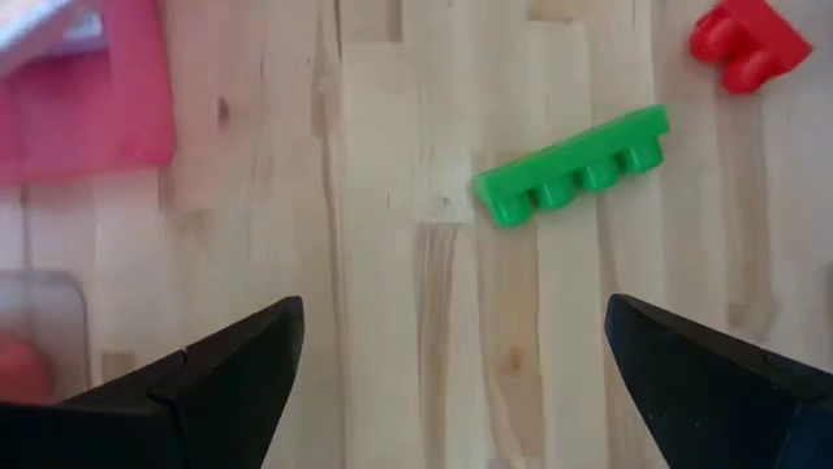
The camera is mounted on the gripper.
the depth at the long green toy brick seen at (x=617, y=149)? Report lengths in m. 0.267m
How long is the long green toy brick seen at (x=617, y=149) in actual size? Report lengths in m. 0.126m
